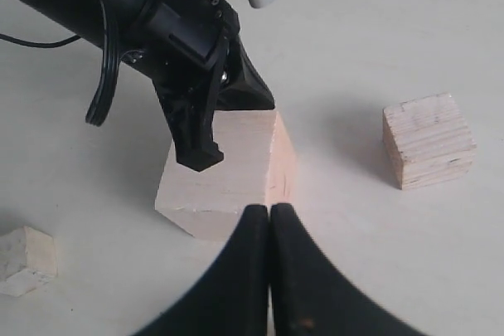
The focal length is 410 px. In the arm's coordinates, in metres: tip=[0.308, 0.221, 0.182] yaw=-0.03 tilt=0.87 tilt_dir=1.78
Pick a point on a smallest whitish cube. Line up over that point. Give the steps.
Smallest whitish cube: pixel (429, 144)
Spot straight below the gripper: (337, 295)
Gap right in the picture ≈ 0.075 m
Gap up in the picture ≈ 0.094 m
Picture right, in the arm's axes = (cos(yaw), sin(yaw)) = (cos(-0.03), sin(-0.03)) = (1.000, -0.030)
Picture up, in the arm's axes = (-sin(yaw), cos(yaw)) = (0.030, 1.000)
Move = gap right * picture right + gap up * picture up = 0.075 * (1.000, -0.030) + 0.094 * (0.030, 1.000) = (0.078, 0.092) m
Goal = tip + move = (0.308, 0.221) + (0.078, 0.092) = (0.386, 0.313) m
Distance to move = sqrt(0.078^2 + 0.092^2) = 0.121 m
Lined up before moving (within 0.02 m)? 0.121 >= 0.02, so no
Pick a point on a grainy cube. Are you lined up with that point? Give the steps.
Grainy cube: pixel (28, 261)
Spot straight below the gripper: (337, 295)
Gap right in the picture ≈ -0.248 m
Gap up in the picture ≈ 0.027 m
Picture right, in the arm's axes = (cos(yaw), sin(yaw)) = (cos(-0.03), sin(-0.03)) = (1.000, -0.030)
Picture up, in the arm's axes = (-sin(yaw), cos(yaw)) = (0.030, 1.000)
Move = gap right * picture right + gap up * picture up = -0.248 * (1.000, -0.030) + 0.027 * (0.030, 1.000) = (-0.247, 0.034) m
Goal = tip + move = (0.308, 0.221) + (-0.247, 0.034) = (0.061, 0.255) m
Distance to move = sqrt((-0.247)^2 + 0.034^2) = 0.249 m
Lined up (within 0.02 m)? 0.249 >= 0.02, so no
